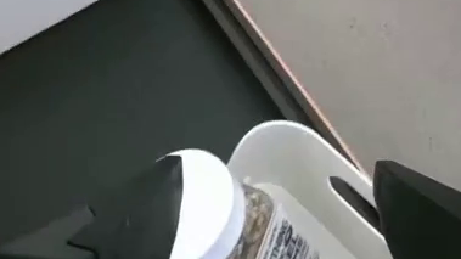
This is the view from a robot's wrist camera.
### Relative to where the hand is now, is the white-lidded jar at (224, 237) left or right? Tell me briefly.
The answer is left.

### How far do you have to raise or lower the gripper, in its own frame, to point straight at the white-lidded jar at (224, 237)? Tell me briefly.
Jog 2.2 cm down.

